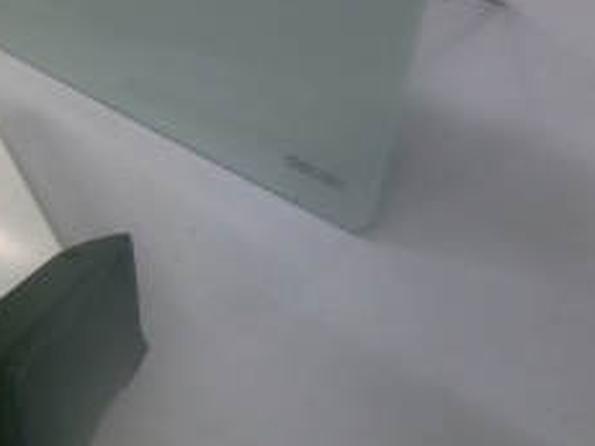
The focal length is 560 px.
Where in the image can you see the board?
[209, 29]

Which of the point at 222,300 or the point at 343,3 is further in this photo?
the point at 222,300

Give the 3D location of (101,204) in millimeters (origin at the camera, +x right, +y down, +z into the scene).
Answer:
(-65, -6, 189)

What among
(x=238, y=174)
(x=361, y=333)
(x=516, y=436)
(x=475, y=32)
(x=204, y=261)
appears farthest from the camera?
(x=475, y=32)

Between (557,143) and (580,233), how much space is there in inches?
1.54

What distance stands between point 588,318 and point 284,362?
82 millimetres

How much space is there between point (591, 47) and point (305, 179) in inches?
5.32

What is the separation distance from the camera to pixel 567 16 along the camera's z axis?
0.230 meters

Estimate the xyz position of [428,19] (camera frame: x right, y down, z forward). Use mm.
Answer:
(57, -88, 238)

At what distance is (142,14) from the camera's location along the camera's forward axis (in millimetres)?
187

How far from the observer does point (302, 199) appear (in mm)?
178

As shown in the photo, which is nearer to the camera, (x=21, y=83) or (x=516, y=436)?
(x=516, y=436)

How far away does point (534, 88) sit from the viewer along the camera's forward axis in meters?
0.205

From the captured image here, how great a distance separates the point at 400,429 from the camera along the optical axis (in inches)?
5.25

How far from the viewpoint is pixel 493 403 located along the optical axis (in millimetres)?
134

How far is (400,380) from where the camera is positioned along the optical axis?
0.462 ft

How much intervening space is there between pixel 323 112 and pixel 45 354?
0.358 ft

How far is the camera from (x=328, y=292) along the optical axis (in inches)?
6.27
